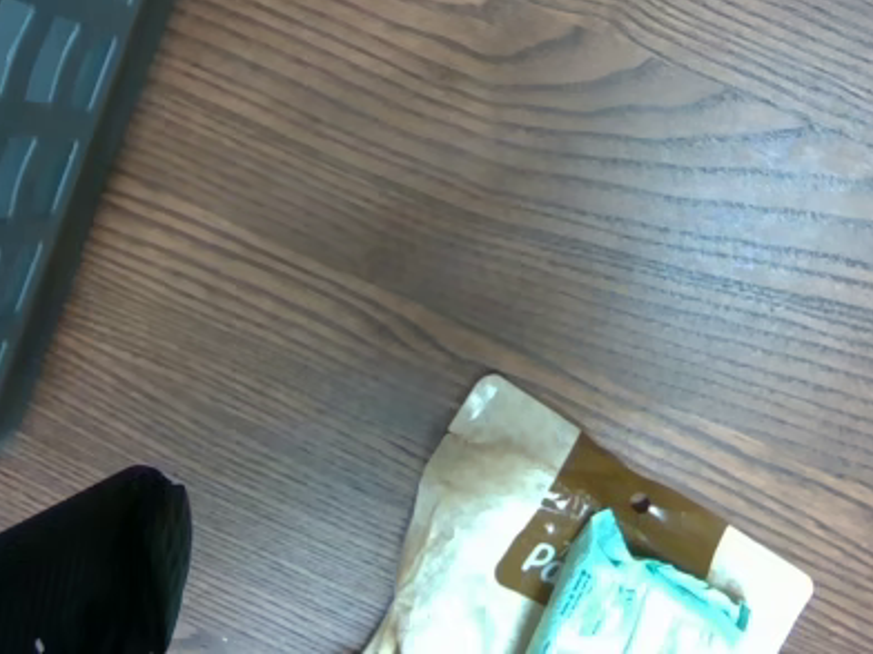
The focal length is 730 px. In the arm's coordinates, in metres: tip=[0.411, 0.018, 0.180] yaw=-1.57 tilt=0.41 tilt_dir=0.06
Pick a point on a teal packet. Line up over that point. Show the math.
Teal packet: pixel (633, 608)
Spot straight below the gripper: (537, 322)
Gap right in the picture ≈ 0.034 m
Gap up in the picture ≈ -0.094 m
Picture right, in the arm's axes = (cos(yaw), sin(yaw)) = (cos(-1.57), sin(-1.57)) = (0.001, -1.000)
Picture up, in the arm's axes = (-sin(yaw), cos(yaw)) = (1.000, 0.001)
Move = gap right · picture right + gap up · picture up = 0.034 · (0.001, -1.000) + (-0.094) · (1.000, 0.001) = (-0.094, -0.034) m
Target = tip + move = (0.411, 0.018) + (-0.094, -0.034) = (0.317, -0.016) m
Distance to move = √((-0.094)² + (-0.034)²) = 0.100 m
Lined up before moving (within 0.02 m)? 0.100 ≥ 0.02, so no
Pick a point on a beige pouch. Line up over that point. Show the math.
Beige pouch: pixel (524, 477)
Spot straight below the gripper: (537, 322)
Gap right in the picture ≈ -0.004 m
Gap up in the picture ≈ -0.055 m
Picture right, in the arm's axes = (cos(yaw), sin(yaw)) = (cos(-1.57), sin(-1.57)) = (0.001, -1.000)
Picture up, in the arm's axes = (-sin(yaw), cos(yaw)) = (1.000, 0.001)
Move = gap right · picture right + gap up · picture up = -0.004 · (0.001, -1.000) + (-0.055) · (1.000, 0.001) = (-0.055, 0.004) m
Target = tip + move = (0.411, 0.018) + (-0.055, 0.004) = (0.356, 0.022) m
Distance to move = √((-0.055)² + 0.004²) = 0.055 m
Lined up before moving (within 0.02 m)? 0.055 ≥ 0.02, so no
